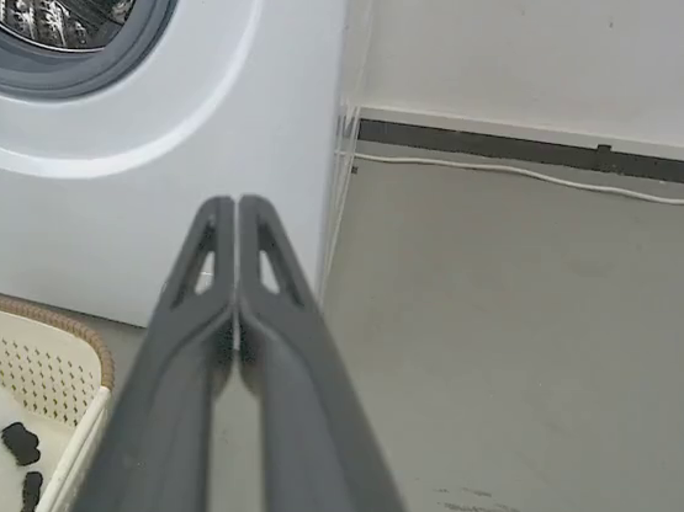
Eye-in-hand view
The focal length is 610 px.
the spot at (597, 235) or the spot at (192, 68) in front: The spot at (192, 68)
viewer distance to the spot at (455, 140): 106.9 centimeters
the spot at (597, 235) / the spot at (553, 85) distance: 24.0 centimeters
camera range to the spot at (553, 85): 100.0 centimeters
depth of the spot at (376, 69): 100.6 centimeters
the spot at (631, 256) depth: 94.6 centimeters
